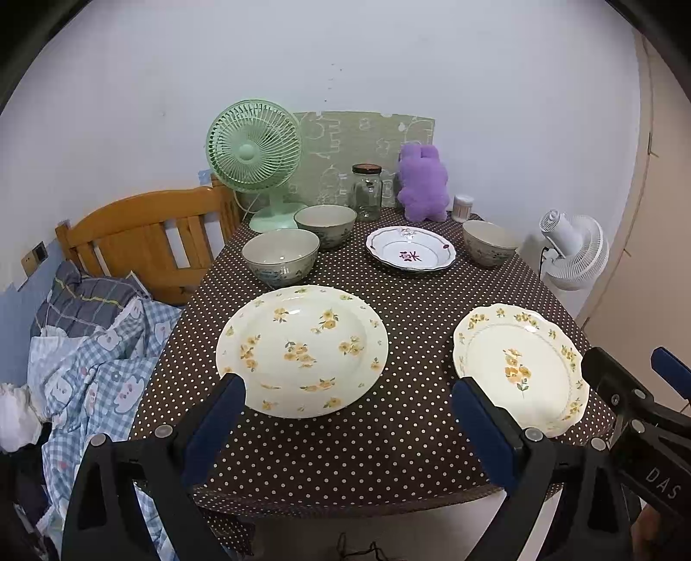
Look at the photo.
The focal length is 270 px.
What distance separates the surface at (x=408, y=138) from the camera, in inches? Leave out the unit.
24
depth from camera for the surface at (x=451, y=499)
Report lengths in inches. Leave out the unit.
8
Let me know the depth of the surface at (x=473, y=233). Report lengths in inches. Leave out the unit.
20
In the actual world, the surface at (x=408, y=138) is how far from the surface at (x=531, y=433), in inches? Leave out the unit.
29
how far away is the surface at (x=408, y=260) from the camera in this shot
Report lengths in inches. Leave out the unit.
19
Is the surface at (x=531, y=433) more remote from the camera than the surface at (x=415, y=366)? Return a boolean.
false
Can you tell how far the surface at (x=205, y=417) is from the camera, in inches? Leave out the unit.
3
